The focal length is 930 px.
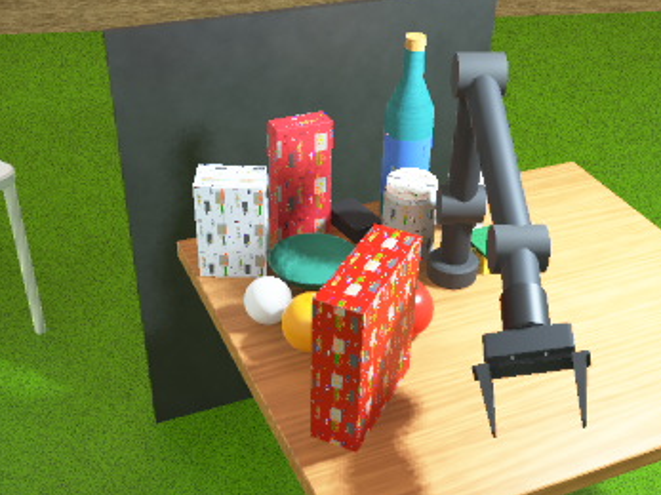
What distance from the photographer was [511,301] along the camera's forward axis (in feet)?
3.294

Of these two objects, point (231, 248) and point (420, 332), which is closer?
point (420, 332)

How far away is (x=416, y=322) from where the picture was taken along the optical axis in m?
1.240

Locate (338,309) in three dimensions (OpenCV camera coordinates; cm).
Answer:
(0.8, 6.6, 99.2)

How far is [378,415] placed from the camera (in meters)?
1.143

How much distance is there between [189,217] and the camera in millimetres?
1861

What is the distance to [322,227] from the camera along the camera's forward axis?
58.80 inches

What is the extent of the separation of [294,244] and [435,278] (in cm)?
22.4

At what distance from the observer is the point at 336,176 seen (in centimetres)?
195.1

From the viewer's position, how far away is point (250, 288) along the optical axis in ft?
4.181

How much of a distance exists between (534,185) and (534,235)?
61.0 centimetres

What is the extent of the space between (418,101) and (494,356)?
0.568 metres

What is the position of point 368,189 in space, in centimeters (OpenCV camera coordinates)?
(8.2, -12.3, 200.3)

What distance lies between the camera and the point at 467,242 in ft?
4.447

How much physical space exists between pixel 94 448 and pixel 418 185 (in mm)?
1076

